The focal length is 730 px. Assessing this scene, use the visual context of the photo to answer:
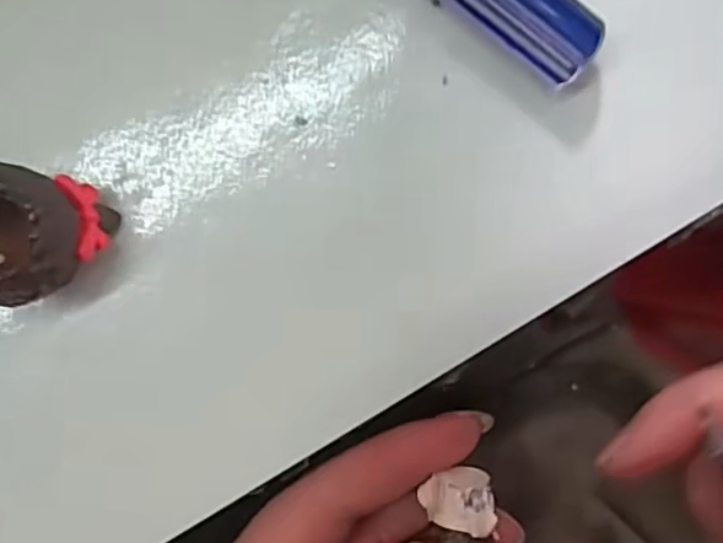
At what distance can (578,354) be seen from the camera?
30.4 cm

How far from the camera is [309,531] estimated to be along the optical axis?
0.183 m

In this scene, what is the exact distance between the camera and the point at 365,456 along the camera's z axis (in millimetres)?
182

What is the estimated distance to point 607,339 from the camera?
0.991 feet

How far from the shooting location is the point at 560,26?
0.470 ft

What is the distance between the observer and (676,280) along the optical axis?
619 millimetres

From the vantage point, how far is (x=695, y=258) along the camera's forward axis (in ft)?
1.963
